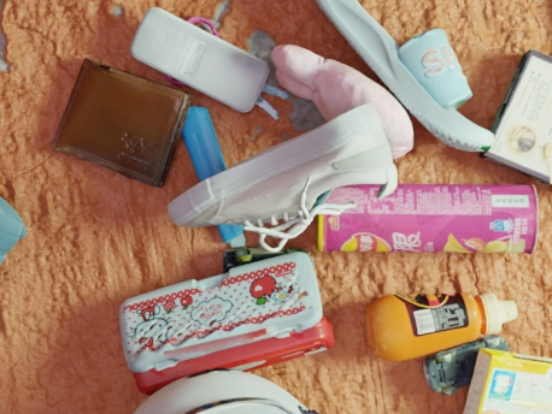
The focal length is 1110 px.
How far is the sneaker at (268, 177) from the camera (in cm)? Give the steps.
Opposite edges: (174, 224), (383, 124)
Real size parallel to the image plane ≈ 21.6 cm
Size in the image = √((383 − 174)² + (224 − 124)²) = 232 px
Distance from the camera = focal length × real size ÷ size in the image = 1110 × 21.6 ÷ 232 = 103.3 cm
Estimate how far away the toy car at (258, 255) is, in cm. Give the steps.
Opposite edges: (222, 271), (308, 251)
Real size parallel to the image plane ≈ 8.8 cm
Size in the image = √((308 − 222)² + (271 − 251)²) = 88 px
Distance from the camera = focal length × real size ÷ size in the image = 1110 × 8.8 ÷ 88 = 111.0 cm
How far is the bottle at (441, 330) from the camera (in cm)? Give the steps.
Opposite edges: (365, 318), (517, 316)
Real size parallel to the image plane ≈ 15.1 cm
Size in the image = √((517 − 365)² + (318 − 316)²) = 152 px
Distance from the camera = focal length × real size ÷ size in the image = 1110 × 15.1 ÷ 152 = 110.3 cm
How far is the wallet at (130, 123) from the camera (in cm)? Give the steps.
Opposite edges: (68, 100), (178, 140)
Real size parallel to the image plane ≈ 11.7 cm
Size in the image = √((178 − 68)² + (140 − 100)²) = 117 px
Distance from the camera = focal length × real size ÷ size in the image = 1110 × 11.7 ÷ 117 = 111.0 cm
